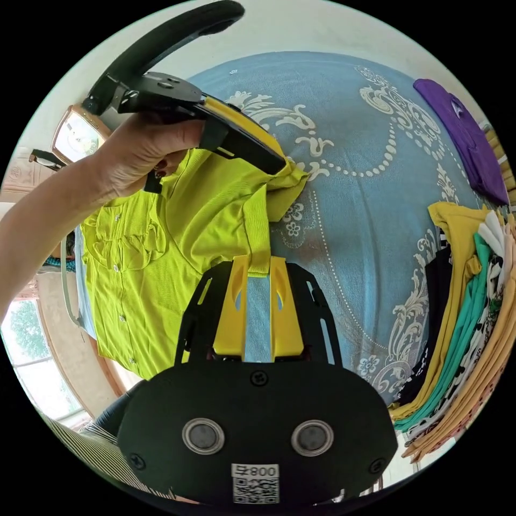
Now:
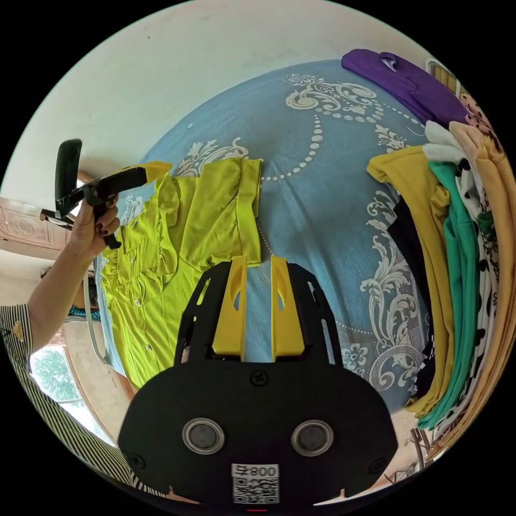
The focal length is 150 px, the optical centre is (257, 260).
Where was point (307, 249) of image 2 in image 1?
[364, 264]
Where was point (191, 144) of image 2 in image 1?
[233, 92]
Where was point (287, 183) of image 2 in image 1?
[358, 184]
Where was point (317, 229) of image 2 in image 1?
[377, 247]
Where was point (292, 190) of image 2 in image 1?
[362, 193]
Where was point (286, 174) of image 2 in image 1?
[359, 173]
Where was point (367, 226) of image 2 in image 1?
[414, 258]
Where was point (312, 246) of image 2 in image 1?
[369, 262]
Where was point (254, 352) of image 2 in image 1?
hidden
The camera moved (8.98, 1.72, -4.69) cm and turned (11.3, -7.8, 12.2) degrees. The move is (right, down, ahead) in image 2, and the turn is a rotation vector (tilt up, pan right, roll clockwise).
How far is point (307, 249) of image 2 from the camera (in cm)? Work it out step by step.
Same point in image 1: (364, 264)
Lens distortion: too large to triangulate
Depth ≈ 18.6 cm
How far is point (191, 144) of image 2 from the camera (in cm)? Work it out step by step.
Same point in image 1: (233, 92)
Lens distortion: too large to triangulate
Depth ≈ 31.7 cm
